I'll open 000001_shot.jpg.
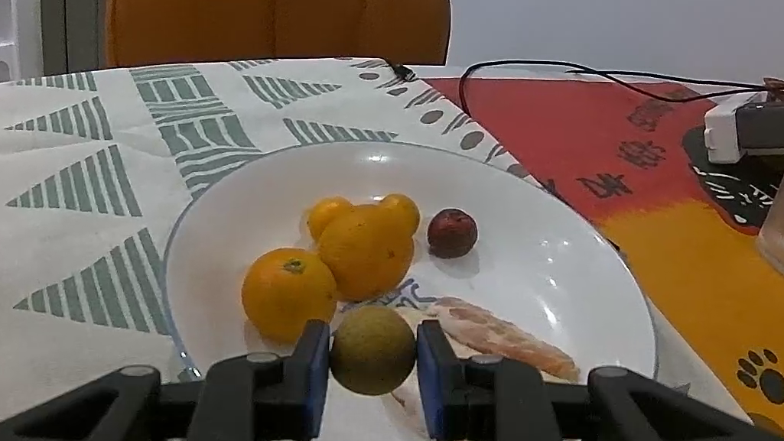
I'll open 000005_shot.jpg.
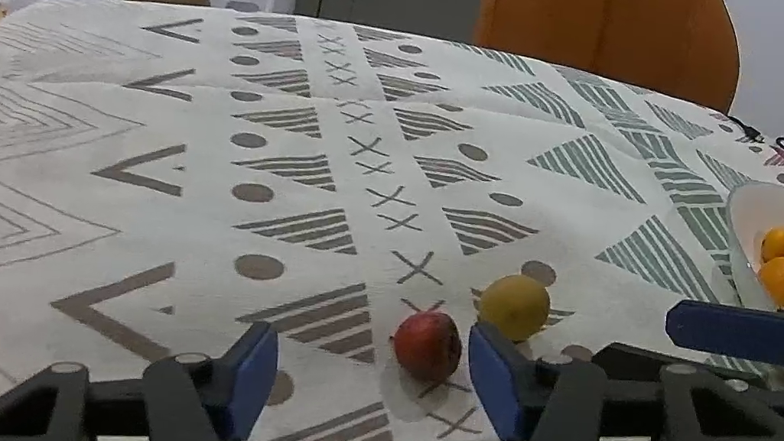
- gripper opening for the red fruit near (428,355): 2.5 centimeters
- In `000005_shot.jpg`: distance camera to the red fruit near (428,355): 18.6 centimeters
